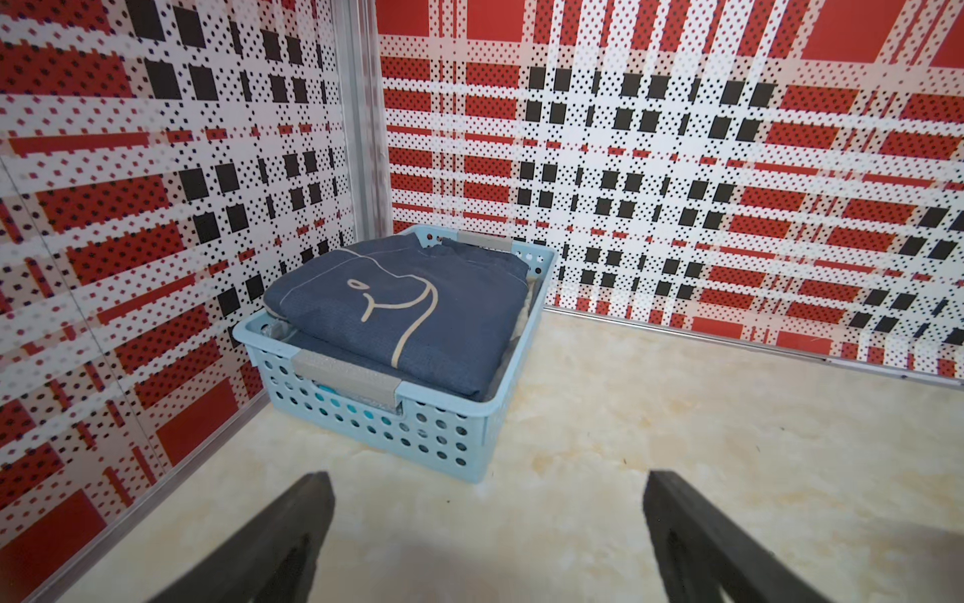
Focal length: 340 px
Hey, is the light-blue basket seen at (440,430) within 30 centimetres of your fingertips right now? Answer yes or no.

yes

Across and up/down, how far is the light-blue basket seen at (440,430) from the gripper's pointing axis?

left by 3.0 centimetres and down by 9.1 centimetres

